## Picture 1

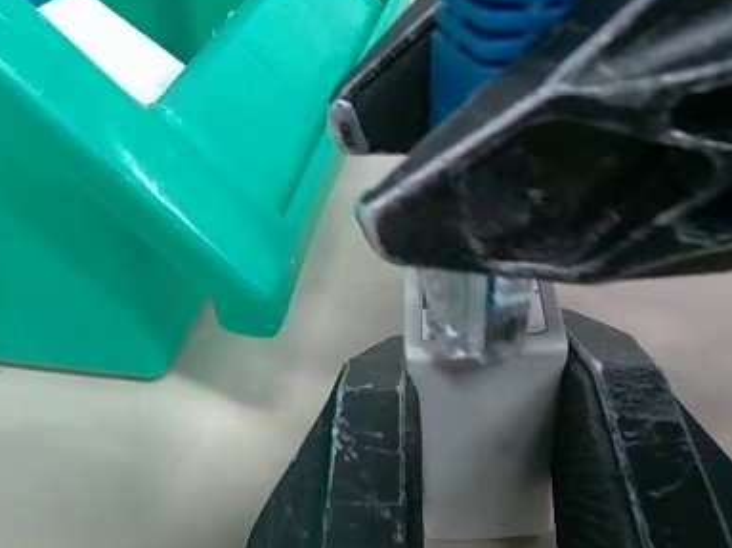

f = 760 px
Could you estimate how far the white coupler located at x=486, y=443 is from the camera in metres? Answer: The camera sees the white coupler located at x=486, y=443 at a depth of 0.083 m.
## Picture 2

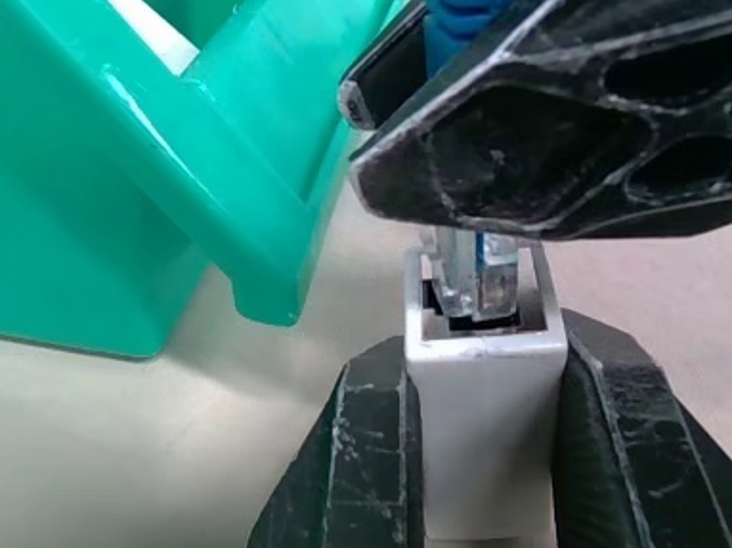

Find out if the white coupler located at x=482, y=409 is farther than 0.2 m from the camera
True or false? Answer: False
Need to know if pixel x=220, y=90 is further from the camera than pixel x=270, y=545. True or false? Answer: True
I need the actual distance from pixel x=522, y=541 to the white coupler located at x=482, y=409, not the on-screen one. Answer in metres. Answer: The 3D distance between pixel x=522, y=541 and the white coupler located at x=482, y=409 comes to 0.022 m.
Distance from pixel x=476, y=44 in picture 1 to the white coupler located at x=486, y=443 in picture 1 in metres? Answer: Between the white coupler located at x=486, y=443 in picture 1 and pixel x=476, y=44 in picture 1, the distance is 0.045 m.
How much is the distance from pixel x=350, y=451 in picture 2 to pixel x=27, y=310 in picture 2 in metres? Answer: The segment joining pixel x=350, y=451 in picture 2 and pixel x=27, y=310 in picture 2 has a length of 0.064 m.
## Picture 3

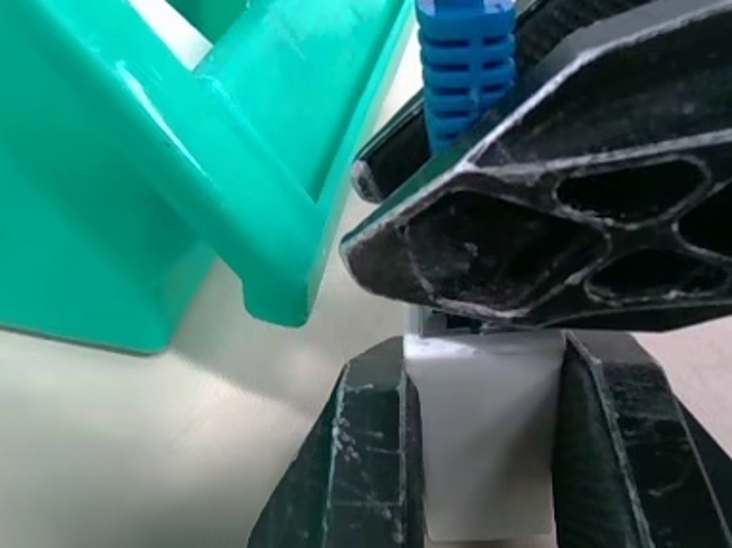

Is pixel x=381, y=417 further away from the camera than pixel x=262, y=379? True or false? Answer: False
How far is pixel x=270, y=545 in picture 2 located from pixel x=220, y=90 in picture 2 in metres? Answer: The Euclidean distance from pixel x=270, y=545 in picture 2 to pixel x=220, y=90 in picture 2 measures 0.056 m.
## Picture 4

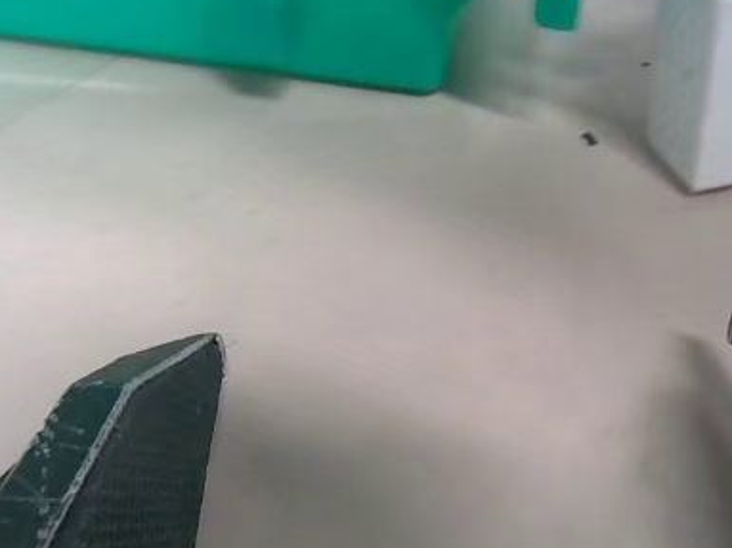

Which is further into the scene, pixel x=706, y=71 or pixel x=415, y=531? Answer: Of pixel x=706, y=71 and pixel x=415, y=531, the one sitting further away is pixel x=706, y=71.
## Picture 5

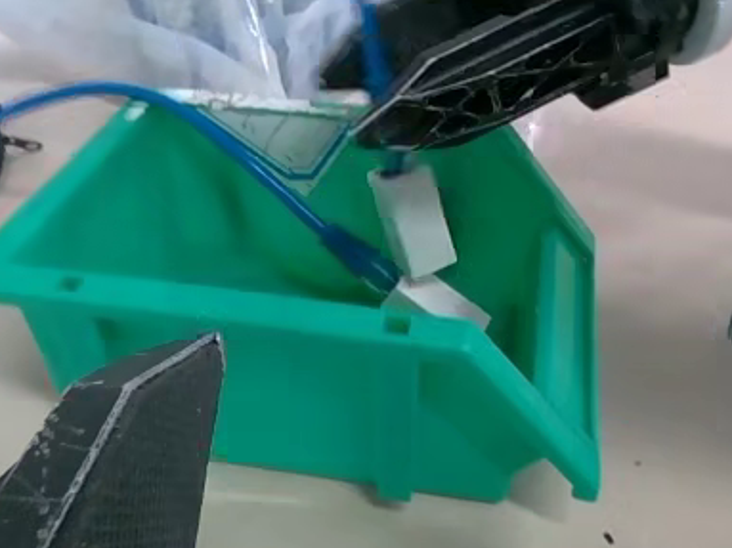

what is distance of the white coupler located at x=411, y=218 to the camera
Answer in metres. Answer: In camera coordinates, the white coupler located at x=411, y=218 has a depth of 0.234 m.
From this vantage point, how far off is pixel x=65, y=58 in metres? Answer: The camera's distance to pixel x=65, y=58 comes out to 0.386 m.
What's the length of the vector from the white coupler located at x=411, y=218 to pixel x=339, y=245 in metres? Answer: A straight line from the white coupler located at x=411, y=218 to pixel x=339, y=245 would be 0.027 m long.
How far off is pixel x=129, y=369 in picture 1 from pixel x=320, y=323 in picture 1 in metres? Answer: Going straight from pixel x=320, y=323 in picture 1 to pixel x=129, y=369 in picture 1 covers 0.031 m.
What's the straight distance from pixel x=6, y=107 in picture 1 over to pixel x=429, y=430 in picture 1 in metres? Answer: Pixel x=6, y=107 in picture 1 and pixel x=429, y=430 in picture 1 are 0.055 m apart.
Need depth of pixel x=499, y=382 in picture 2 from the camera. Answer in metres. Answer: Pixel x=499, y=382 in picture 2 sits 0.080 m from the camera.
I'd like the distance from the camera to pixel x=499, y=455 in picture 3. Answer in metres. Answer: Looking through the camera, pixel x=499, y=455 in picture 3 is about 0.087 m away.
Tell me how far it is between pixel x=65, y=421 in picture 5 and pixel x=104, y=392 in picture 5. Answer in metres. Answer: Straight-line distance, pixel x=65, y=421 in picture 5 to pixel x=104, y=392 in picture 5: 0.005 m.
